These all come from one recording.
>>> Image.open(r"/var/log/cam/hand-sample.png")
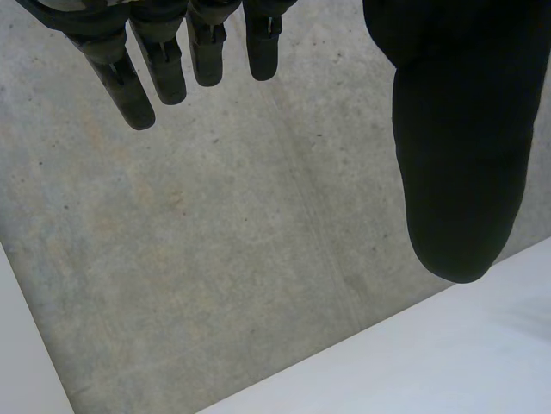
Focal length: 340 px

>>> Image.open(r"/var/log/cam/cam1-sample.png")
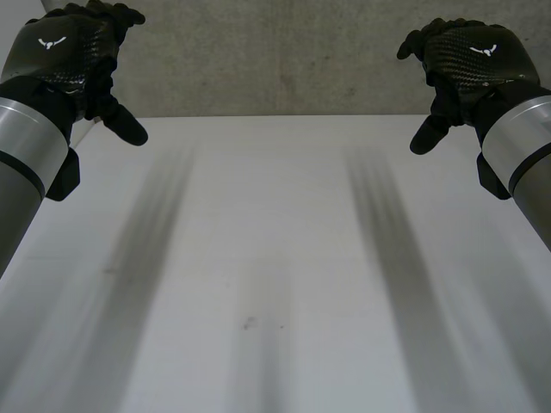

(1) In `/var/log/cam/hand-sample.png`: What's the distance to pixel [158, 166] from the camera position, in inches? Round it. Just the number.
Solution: 26
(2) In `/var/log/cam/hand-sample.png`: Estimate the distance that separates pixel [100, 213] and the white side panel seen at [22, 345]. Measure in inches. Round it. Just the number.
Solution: 10
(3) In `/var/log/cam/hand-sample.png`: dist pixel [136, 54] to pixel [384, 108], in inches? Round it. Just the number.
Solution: 21
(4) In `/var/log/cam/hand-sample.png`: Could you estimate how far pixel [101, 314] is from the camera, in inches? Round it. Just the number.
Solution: 25
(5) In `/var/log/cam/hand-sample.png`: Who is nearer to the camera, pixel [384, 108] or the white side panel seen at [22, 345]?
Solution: white side panel seen at [22, 345]
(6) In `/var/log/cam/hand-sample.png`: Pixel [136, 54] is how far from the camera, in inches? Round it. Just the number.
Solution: 26
